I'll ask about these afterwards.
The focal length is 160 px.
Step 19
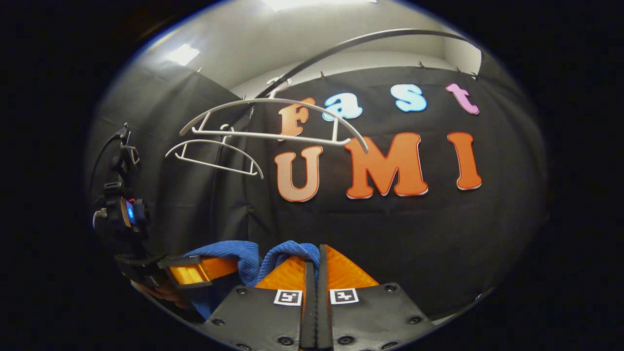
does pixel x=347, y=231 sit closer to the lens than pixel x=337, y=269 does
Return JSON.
{"result": false}
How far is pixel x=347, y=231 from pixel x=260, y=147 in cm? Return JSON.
{"result_cm": 83.4}
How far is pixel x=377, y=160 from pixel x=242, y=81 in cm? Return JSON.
{"result_cm": 244.7}
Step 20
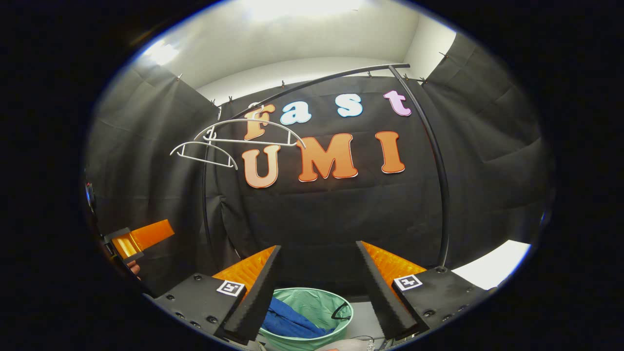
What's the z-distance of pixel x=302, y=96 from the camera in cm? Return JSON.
{"result_cm": 108.0}
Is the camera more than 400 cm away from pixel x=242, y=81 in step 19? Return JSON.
{"result": false}
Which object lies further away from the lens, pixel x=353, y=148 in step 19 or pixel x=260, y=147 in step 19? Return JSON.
{"result": "pixel x=260, y=147 in step 19"}
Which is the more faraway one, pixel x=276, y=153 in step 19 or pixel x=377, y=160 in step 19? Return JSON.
{"result": "pixel x=276, y=153 in step 19"}
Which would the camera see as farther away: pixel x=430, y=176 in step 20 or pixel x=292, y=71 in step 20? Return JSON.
{"result": "pixel x=292, y=71 in step 20"}
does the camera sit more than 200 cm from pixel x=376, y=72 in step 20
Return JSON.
{"result": false}
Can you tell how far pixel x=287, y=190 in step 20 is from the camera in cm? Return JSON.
{"result_cm": 100.9}
